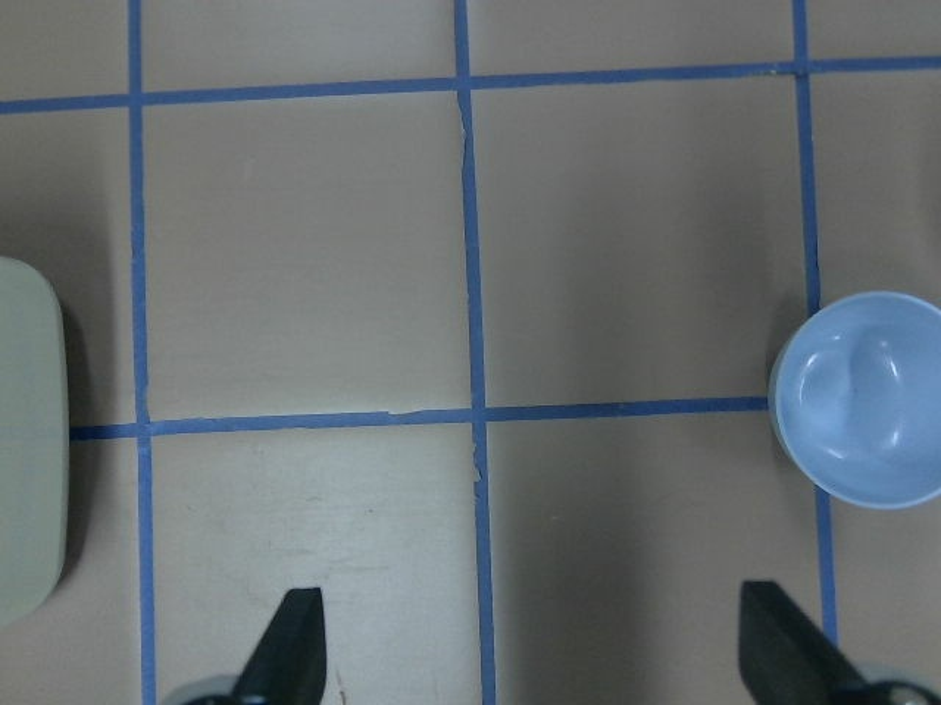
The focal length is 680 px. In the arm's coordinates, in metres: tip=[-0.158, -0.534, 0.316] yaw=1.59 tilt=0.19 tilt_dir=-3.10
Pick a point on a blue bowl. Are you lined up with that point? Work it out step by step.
Blue bowl: pixel (854, 397)
Where the gripper would land: (498, 472)
Offset right in the picture ≈ 0.252 m
Offset up in the picture ≈ 0.049 m
Picture right, in the arm's axes = (cos(yaw), sin(yaw)) = (cos(1.59), sin(1.59)) = (-0.019, 1.000)
Picture up, in the arm's axes = (-sin(yaw), cos(yaw)) = (-1.000, -0.019)
Move = offset right × picture right + offset up × picture up = 0.252 × (-0.019, 1.000) + 0.049 × (-1.000, -0.019) = (-0.054, 0.251) m
New position = tip + move = (-0.158, -0.534) + (-0.054, 0.251) = (-0.212, -0.283) m
Length of the move = √((-0.054)² + 0.251²) = 0.257 m
Lined up (within 0.02 m)? 0.257 ≥ 0.02, so no
